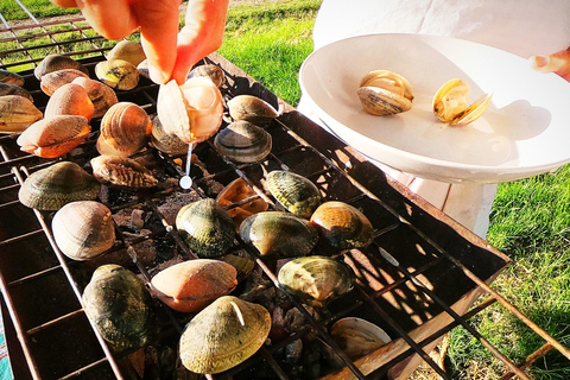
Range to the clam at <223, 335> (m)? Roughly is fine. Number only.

0.33

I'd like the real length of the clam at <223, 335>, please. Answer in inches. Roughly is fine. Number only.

2

